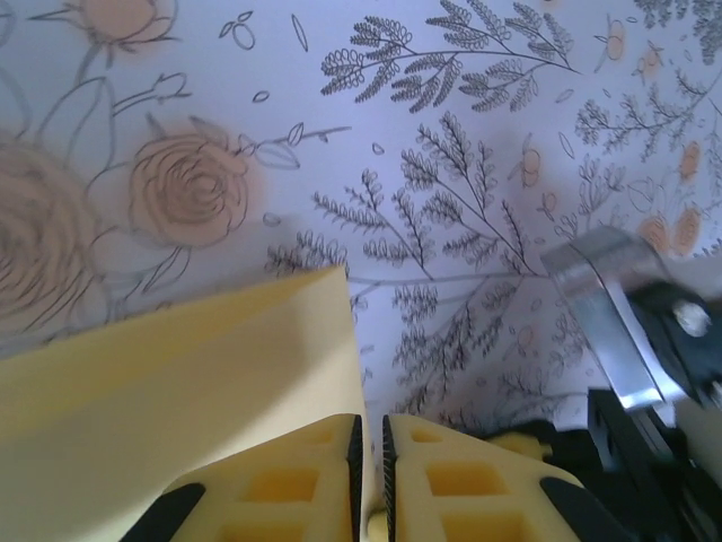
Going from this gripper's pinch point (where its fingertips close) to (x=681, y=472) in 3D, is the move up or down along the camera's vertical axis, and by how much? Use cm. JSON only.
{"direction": "down", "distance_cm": 2.2}

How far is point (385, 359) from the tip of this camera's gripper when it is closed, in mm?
49

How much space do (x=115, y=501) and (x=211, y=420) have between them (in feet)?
0.09

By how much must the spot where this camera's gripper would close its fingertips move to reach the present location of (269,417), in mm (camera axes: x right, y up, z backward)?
(-28, -6, -28)

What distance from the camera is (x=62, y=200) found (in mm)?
89

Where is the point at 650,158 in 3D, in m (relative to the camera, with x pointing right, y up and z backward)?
(0.137, 0.054, -0.208)

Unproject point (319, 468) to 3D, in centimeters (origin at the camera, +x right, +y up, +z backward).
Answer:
(-0.7, -3.0, -6.8)

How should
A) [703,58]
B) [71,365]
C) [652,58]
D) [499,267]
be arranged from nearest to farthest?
[71,365]
[499,267]
[652,58]
[703,58]

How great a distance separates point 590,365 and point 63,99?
0.23 meters

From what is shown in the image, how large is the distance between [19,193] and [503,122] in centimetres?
13.8

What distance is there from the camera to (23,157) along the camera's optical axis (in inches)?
3.33

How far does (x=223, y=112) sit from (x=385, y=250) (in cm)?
5.9

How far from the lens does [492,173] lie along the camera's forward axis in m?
0.15

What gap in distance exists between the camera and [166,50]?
9.4 cm

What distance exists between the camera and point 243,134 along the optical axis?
106 mm

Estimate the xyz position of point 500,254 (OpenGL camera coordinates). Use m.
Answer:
(0.050, 0.006, -0.163)

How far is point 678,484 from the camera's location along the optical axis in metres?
0.12

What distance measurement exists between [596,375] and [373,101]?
0.580 ft

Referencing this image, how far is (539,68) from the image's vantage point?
157mm

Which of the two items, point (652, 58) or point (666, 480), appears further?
point (652, 58)

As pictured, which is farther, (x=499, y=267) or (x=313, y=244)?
(x=499, y=267)

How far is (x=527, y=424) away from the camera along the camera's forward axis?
0.16m

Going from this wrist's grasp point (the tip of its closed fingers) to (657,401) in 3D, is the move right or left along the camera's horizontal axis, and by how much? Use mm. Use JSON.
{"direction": "right", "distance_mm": 68}

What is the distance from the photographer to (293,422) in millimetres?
127

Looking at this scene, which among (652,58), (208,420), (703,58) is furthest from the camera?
(703,58)

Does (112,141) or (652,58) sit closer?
(112,141)

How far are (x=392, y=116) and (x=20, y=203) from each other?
92 mm
